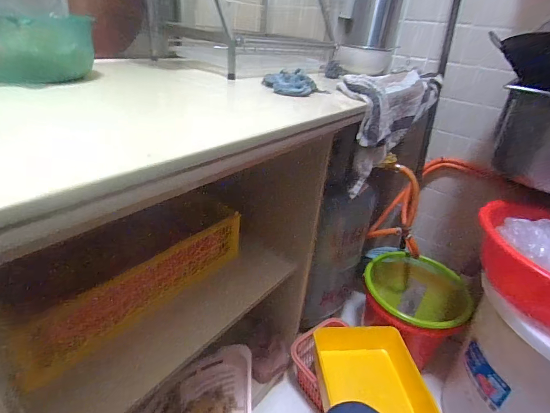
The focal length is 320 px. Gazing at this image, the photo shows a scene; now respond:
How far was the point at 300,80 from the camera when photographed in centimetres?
58.4

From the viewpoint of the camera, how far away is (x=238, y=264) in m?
0.765

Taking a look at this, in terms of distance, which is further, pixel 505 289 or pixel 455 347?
pixel 455 347

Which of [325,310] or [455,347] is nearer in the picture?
[455,347]

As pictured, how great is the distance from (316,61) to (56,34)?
68.9 cm

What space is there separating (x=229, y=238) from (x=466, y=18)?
1008 mm

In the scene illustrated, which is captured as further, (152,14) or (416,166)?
(416,166)

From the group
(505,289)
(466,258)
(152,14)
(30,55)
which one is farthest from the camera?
(466,258)

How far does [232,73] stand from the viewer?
2.165ft

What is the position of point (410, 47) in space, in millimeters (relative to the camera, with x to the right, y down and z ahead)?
(449, -527, 1048)

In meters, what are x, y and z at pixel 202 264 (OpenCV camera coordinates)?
(-0.162, 0.129, 0.707)

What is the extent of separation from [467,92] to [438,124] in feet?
0.523

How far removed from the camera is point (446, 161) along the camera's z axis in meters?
1.099

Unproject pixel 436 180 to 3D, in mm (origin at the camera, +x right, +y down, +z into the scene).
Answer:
(608, -98, 1184)

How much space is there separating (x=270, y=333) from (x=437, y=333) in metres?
0.481

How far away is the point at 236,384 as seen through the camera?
82.6 centimetres

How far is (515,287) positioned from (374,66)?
2.111 feet

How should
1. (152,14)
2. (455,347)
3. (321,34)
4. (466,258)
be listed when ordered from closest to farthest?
(152,14)
(455,347)
(321,34)
(466,258)

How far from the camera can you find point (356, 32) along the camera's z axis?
1016 mm

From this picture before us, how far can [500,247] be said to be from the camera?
61.9 centimetres

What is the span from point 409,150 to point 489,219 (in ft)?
1.502

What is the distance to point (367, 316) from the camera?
1068 mm

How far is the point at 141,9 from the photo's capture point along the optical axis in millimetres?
746
